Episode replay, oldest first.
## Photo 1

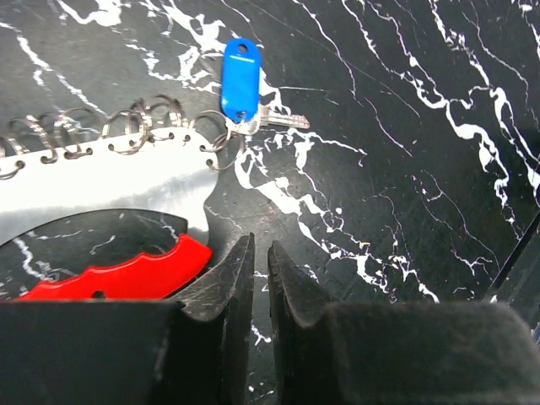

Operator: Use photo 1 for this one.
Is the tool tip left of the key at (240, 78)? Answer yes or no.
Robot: No
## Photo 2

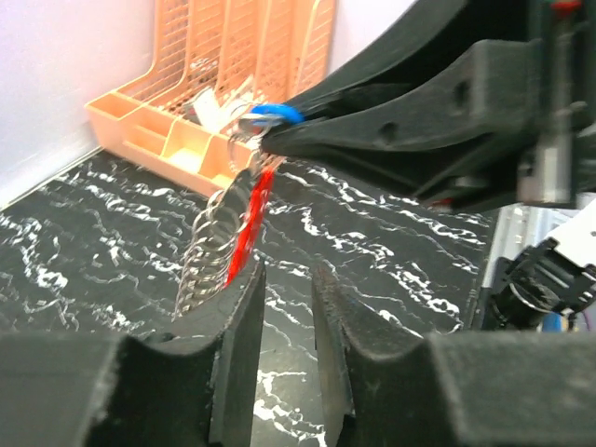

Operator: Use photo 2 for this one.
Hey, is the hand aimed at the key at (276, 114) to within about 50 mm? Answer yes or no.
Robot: Yes
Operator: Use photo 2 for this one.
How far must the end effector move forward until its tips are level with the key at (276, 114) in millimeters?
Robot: Roughly 57 mm ahead of the tips.
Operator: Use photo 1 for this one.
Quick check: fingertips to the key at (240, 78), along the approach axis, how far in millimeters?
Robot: 93 mm forward.
